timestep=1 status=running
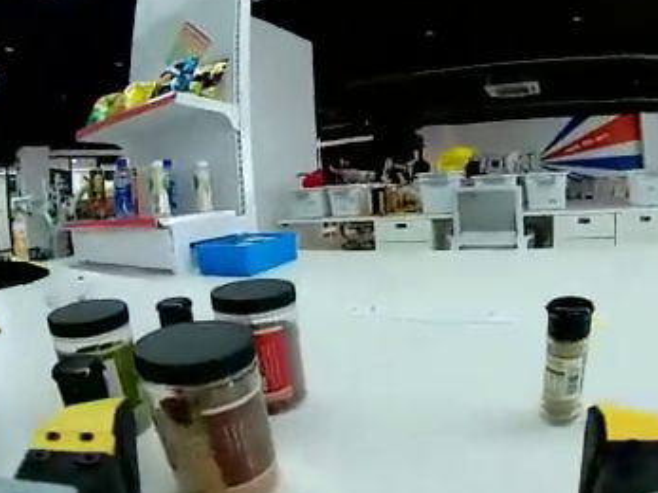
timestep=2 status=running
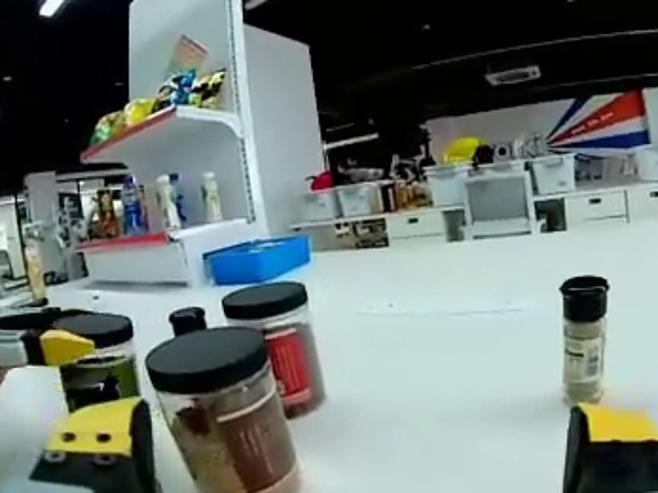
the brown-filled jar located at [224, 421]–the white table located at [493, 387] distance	0.26 meters
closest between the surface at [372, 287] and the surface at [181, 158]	the surface at [372, 287]
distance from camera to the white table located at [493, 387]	0.35 meters
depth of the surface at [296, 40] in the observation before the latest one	3.61 meters
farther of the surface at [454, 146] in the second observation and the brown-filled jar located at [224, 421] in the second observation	the surface at [454, 146] in the second observation
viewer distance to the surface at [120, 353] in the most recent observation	0.31 meters
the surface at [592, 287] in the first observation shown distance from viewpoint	0.63 meters
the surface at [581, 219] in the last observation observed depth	2.02 meters
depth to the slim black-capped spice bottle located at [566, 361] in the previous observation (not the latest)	0.27 meters
